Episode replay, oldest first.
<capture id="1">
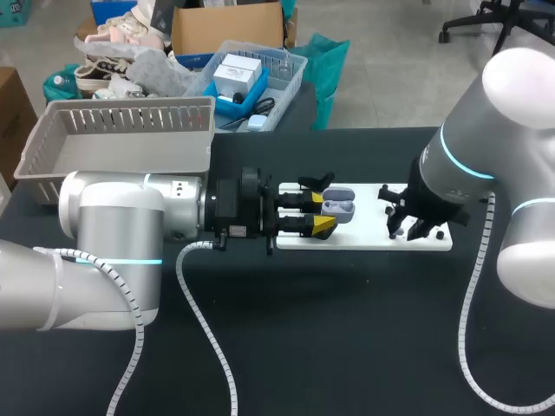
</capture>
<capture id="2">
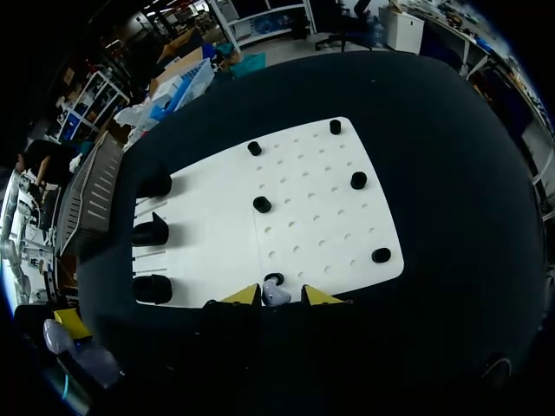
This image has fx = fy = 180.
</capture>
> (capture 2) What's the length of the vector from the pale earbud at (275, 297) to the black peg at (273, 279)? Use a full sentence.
The distance of the pale earbud at (275, 297) from the black peg at (273, 279) is about 0.015 m.
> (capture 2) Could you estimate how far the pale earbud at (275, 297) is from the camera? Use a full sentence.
The pale earbud at (275, 297) has a depth from the camera of 0.107 m.
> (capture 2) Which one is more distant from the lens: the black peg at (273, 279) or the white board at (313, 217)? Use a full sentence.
Comparing how far the black peg at (273, 279) and the white board at (313, 217) are from the camera, the farther is the white board.
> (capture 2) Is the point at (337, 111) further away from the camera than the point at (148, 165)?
No.
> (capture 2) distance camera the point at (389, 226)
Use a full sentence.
The camera sees the point at (389, 226) at a depth of 0.125 m.
